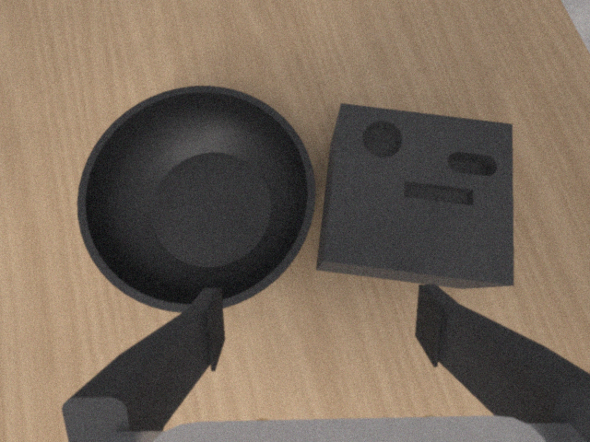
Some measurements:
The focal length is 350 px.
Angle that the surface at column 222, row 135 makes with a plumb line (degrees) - 48 degrees
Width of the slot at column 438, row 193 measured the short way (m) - 0.009 m
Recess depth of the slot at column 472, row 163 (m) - 0.011 m
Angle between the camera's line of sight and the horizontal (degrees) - 77 degrees
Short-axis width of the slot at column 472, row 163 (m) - 0.012 m
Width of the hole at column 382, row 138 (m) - 0.022 m
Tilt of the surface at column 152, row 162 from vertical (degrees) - 49 degrees
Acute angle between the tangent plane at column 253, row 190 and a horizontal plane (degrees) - 0 degrees
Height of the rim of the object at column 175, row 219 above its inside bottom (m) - 0.036 m
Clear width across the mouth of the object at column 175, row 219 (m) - 0.123 m
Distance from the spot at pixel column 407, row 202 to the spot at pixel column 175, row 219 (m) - 0.144 m
